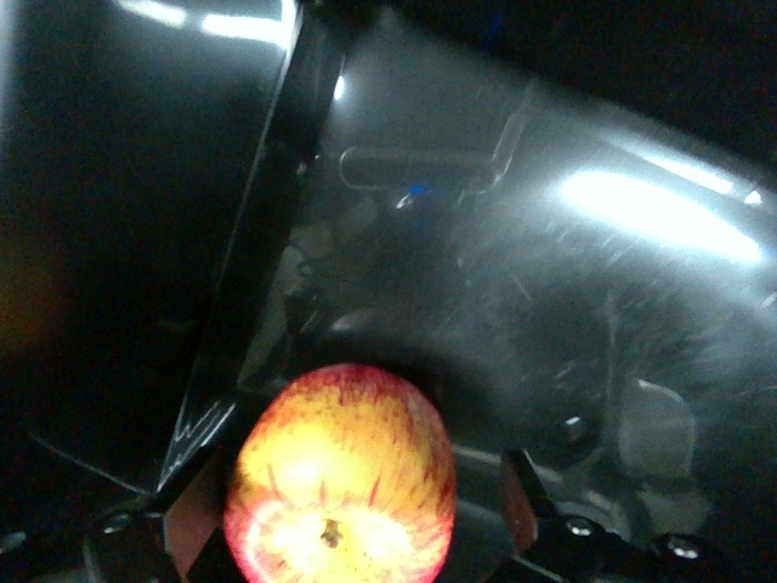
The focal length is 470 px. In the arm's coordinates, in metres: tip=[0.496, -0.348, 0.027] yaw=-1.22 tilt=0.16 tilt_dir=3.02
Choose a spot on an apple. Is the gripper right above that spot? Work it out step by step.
Apple: pixel (346, 474)
Going straight down, the gripper lands at: (362, 474)
Gap right in the image: about 0.000 m
Gap up in the image: about 0.021 m
Image right, in the arm's axes = (cos(yaw), sin(yaw)) = (cos(-1.22), sin(-1.22)) = (0.344, -0.939)
Image up, in the arm's axes = (-sin(yaw), cos(yaw)) = (0.939, 0.344)
Move = gap right * image right + gap up * image up = 0.000 * (0.344, -0.939) + 0.021 * (0.939, 0.344) = (0.020, 0.007) m
Target = tip + move = (0.496, -0.348) + (0.020, 0.007) = (0.516, -0.341) m
Distance to move = sqrt(0.020^2 + 0.007^2) = 0.021 m
Lined up (within 0.02 m)? 0.021 >= 0.02, so no
